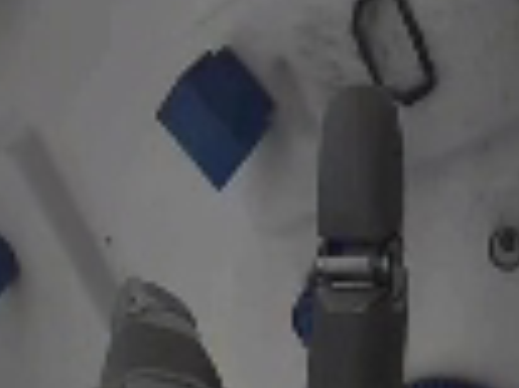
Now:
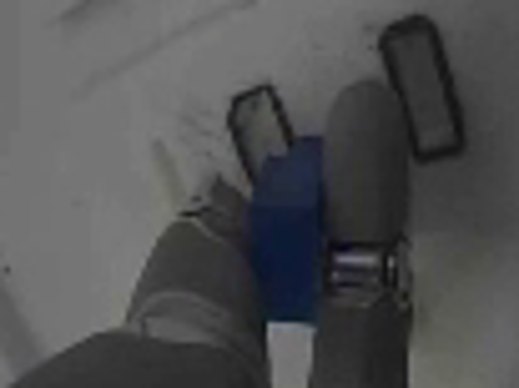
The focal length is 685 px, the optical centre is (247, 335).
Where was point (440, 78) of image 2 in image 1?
out of view
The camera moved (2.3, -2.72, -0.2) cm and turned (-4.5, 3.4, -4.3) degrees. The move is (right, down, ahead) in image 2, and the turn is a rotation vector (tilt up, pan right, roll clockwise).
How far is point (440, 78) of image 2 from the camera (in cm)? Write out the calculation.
Same point in image 1: out of view, so can't triangulate
Depth by eye ~ 11.6 cm
